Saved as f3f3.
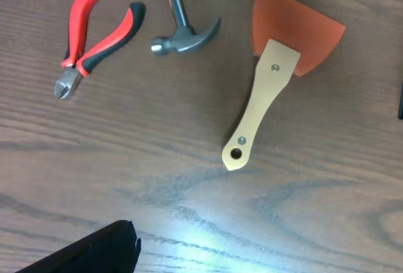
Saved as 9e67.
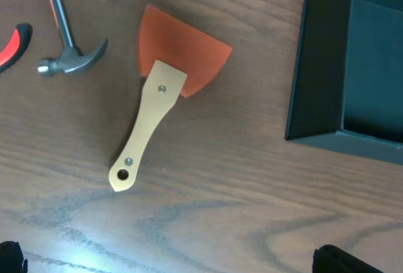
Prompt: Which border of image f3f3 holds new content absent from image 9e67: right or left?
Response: Left.

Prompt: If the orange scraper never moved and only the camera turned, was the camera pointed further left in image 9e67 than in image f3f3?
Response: No.

